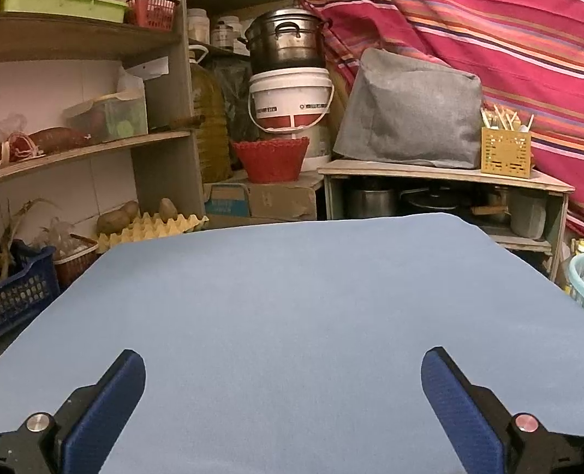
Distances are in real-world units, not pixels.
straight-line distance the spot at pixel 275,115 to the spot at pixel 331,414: 105.5 centimetres
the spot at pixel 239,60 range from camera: 120.8 centimetres
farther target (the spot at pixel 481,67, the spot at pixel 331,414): the spot at pixel 481,67
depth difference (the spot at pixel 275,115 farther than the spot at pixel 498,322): 81.6 centimetres
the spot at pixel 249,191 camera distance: 94.5 centimetres
